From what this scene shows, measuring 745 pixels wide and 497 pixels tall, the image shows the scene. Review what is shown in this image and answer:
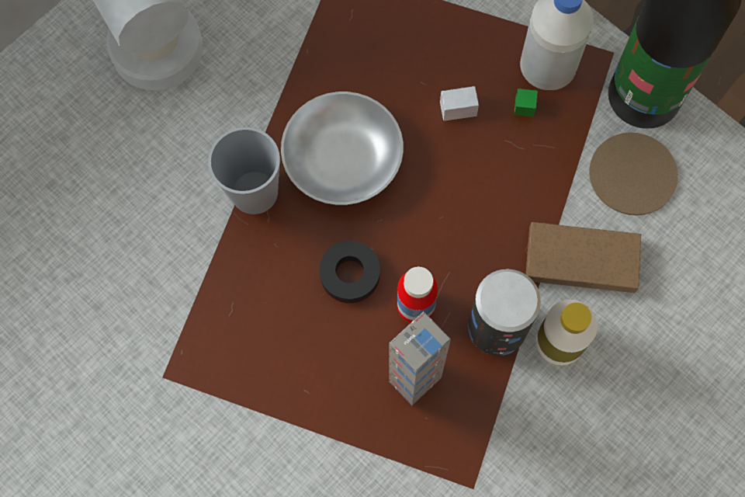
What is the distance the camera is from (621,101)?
1258mm

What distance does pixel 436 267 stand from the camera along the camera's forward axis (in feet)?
4.051

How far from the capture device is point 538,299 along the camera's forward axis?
43.22 inches

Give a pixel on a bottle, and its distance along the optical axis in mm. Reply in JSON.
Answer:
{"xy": [566, 331], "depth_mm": 1112}

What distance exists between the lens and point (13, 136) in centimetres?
129.3

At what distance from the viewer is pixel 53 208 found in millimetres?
1264

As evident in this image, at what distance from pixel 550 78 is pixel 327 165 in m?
0.281

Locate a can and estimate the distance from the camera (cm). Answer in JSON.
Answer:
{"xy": [504, 311], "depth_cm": 109.2}

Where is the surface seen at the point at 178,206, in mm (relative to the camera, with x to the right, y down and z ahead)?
(-226, -49, 1263)

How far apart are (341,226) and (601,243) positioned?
11.69 inches

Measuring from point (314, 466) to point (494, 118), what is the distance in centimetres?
45.9

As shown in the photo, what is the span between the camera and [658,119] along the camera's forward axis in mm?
1263

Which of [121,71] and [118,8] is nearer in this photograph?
[118,8]

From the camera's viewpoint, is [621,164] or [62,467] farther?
[621,164]

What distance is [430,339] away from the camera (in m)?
1.013

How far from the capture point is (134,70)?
127.9 cm

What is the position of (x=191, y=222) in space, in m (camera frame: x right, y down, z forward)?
(-0.211, -0.030, 1.256)

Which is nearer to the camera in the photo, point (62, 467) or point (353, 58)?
point (62, 467)

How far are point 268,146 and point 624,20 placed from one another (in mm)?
1085
